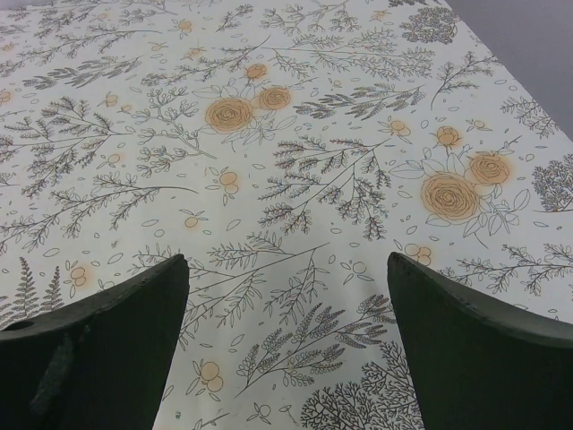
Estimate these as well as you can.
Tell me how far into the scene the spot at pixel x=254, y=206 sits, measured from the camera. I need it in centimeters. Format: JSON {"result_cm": 24.5}
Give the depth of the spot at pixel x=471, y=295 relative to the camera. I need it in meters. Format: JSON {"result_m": 0.096}
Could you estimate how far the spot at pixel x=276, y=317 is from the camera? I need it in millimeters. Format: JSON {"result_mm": 207}
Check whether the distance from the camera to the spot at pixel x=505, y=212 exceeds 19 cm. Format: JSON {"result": true}
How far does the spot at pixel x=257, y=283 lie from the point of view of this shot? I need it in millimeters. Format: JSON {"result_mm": 218}
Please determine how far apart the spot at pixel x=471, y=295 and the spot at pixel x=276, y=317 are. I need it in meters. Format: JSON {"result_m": 0.131}
